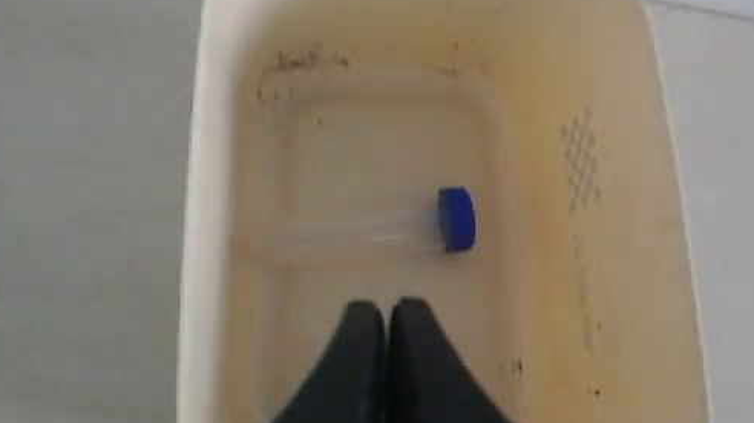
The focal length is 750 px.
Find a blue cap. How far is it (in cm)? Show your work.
Position in the image: (455, 212)
Opposite edges: (453, 187), (461, 251)
Size in pixels = sqrt((461 - 453)^2 + (251 - 187)^2) = 64 px
Physical size: about 3.4 cm
Distance from the camera = focal length * physical size / size in pixels = 750 * 3.4 / 64 = 39.8 cm
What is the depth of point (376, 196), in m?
0.40
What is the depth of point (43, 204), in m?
0.39
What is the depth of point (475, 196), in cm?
41.1
